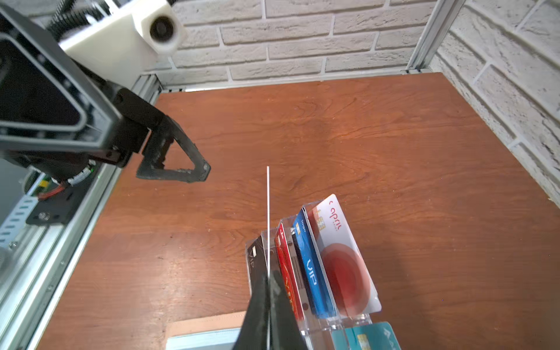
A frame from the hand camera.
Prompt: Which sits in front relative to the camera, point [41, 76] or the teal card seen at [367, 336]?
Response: Point [41, 76] is closer to the camera.

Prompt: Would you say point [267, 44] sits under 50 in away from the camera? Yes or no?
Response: Yes.

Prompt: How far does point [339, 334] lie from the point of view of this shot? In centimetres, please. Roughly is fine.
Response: Close to 16 cm.

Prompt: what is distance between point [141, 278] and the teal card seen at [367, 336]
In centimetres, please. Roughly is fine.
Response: Approximately 28 cm.

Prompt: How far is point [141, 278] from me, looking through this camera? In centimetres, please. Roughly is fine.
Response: Estimated at 28 cm.

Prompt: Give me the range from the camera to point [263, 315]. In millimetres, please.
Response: It's 66 mm away.

